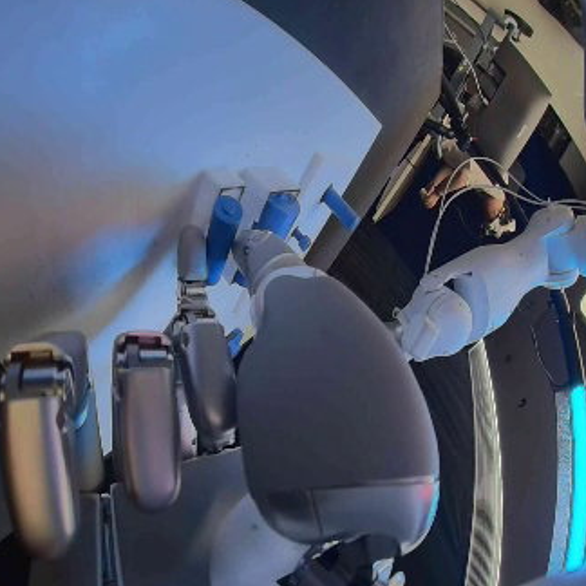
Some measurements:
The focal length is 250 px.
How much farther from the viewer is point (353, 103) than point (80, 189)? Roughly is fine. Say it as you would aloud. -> Thirteen centimetres.
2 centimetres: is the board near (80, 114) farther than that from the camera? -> Yes.
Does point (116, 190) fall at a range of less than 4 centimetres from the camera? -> No.
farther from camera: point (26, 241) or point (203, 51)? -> Point (203, 51).
